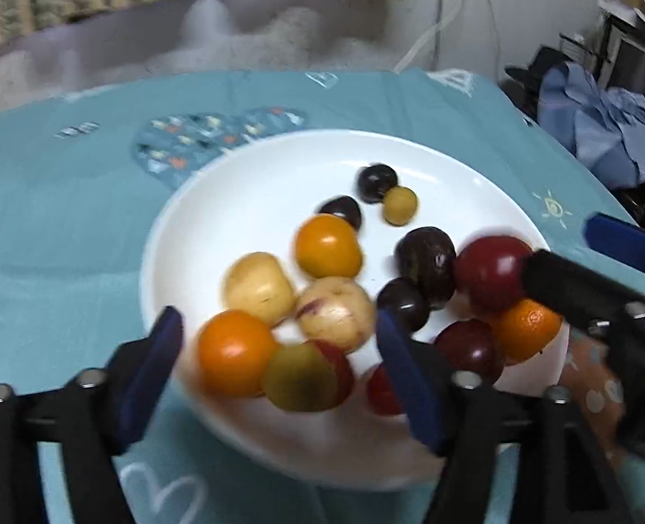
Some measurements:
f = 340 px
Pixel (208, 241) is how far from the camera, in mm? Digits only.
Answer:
205
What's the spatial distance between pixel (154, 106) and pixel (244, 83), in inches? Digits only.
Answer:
4.8
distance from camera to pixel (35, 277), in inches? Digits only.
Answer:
6.9
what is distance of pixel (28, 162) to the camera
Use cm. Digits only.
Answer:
25.2
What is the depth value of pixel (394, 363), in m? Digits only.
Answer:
0.101
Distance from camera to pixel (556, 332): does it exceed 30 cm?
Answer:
No.
